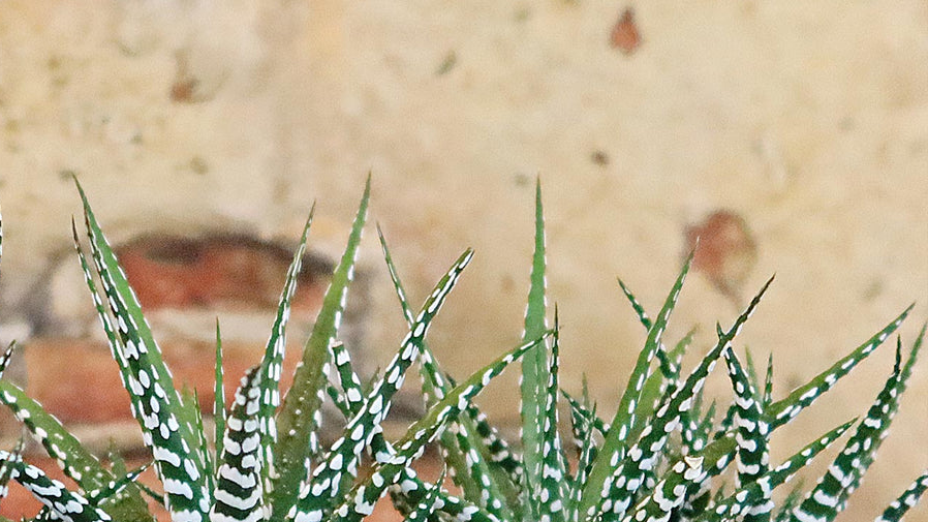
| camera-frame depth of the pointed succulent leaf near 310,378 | 38.7 cm |
